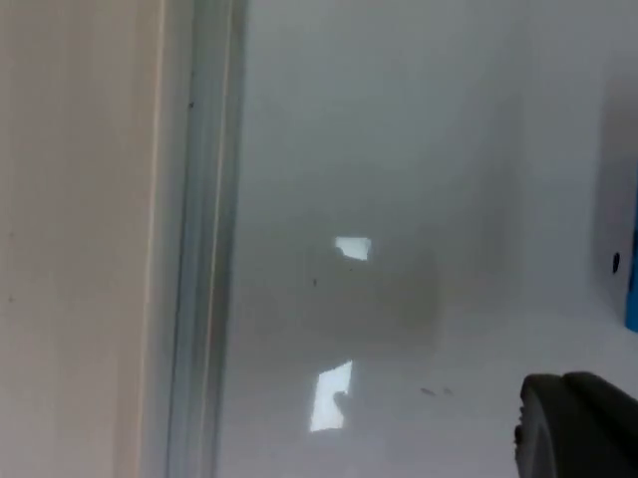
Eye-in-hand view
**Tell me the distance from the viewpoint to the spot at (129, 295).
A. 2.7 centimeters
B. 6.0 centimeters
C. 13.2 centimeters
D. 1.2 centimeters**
C

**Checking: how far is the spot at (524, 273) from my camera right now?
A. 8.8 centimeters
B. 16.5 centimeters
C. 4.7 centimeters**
B

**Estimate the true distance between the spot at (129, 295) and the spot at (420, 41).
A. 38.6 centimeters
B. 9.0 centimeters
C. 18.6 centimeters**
B

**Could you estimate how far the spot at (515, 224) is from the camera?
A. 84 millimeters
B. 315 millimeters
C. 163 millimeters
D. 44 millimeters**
C

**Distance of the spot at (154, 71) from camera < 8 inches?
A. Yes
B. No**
A

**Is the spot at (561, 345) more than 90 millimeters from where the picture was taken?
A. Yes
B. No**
A

